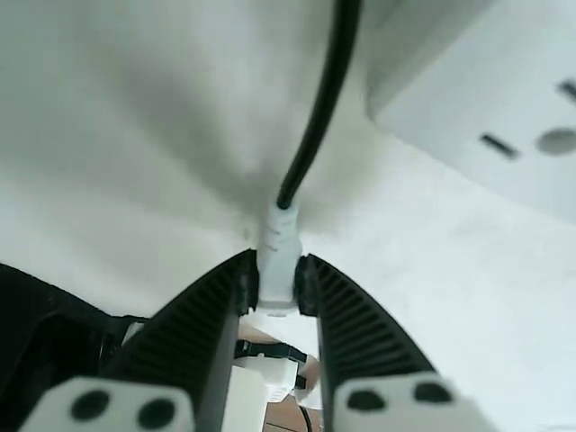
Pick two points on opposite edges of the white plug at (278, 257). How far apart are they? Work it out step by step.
Actual size ≈ 1.2 cm
Endpoints: (258, 256), (298, 259)
Size in the image = √((298 - 258)² + (259 - 256)²) = 40 px
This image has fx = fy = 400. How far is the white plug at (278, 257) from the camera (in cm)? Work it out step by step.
Depth = focal length × actual size / size in the image = 400 × 1.2 / 40 = 12.0 cm
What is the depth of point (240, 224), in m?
0.128
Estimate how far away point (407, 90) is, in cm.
5.7
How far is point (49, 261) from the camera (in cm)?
17.7
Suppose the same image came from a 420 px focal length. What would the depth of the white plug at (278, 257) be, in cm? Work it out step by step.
Depth = focal length × actual size / size in the image = 420 × 1.2 / 40 = 12.6 cm
